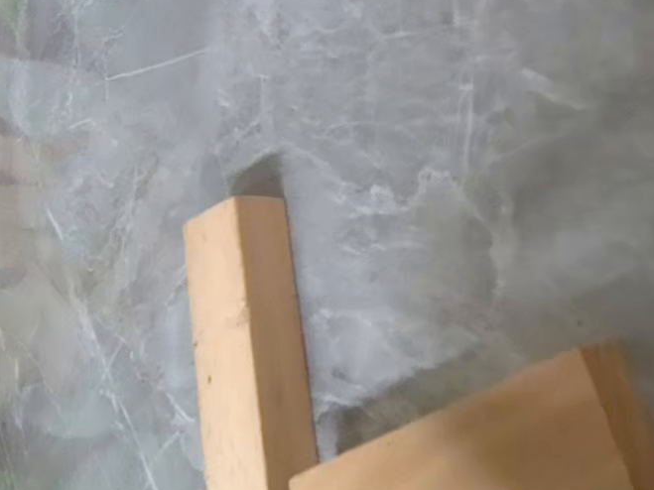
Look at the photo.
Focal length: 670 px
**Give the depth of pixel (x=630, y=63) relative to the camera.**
10.1 cm

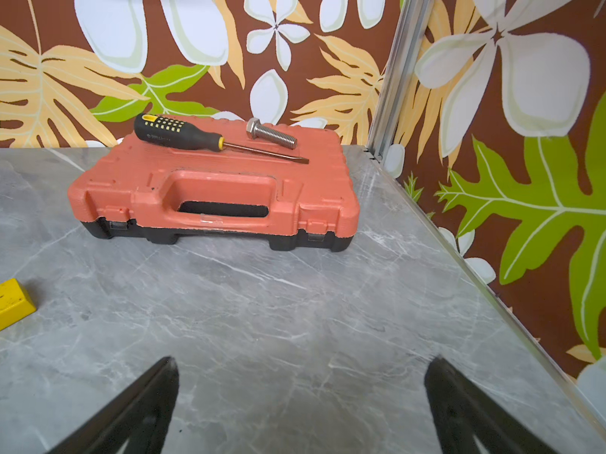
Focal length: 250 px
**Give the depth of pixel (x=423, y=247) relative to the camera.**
29.7 cm

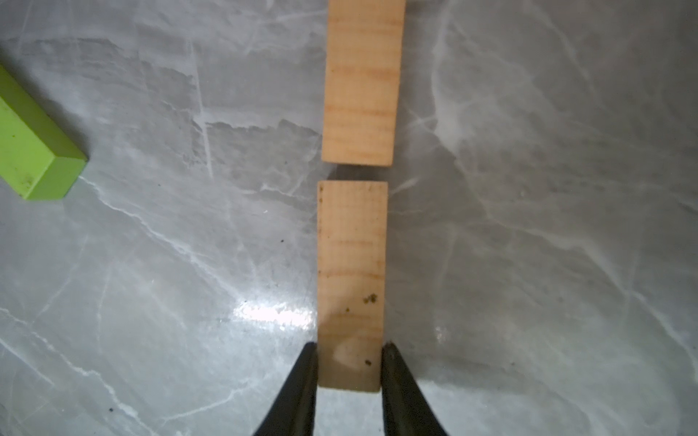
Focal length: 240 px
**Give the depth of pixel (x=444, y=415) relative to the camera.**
10.7 cm

